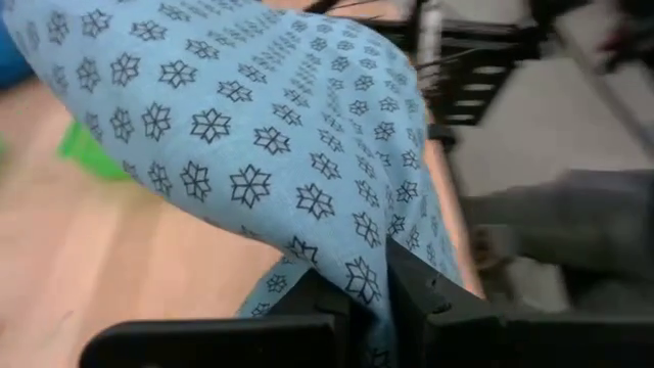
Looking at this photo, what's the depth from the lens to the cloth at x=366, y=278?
Around 74 mm.
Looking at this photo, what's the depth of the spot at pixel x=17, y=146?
Around 427 mm.
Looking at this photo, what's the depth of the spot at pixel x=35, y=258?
Around 352 mm.
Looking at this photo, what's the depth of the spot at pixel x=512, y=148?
Around 1708 mm.
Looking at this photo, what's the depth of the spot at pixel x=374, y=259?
Around 78 mm.
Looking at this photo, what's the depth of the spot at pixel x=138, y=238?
Around 375 mm.
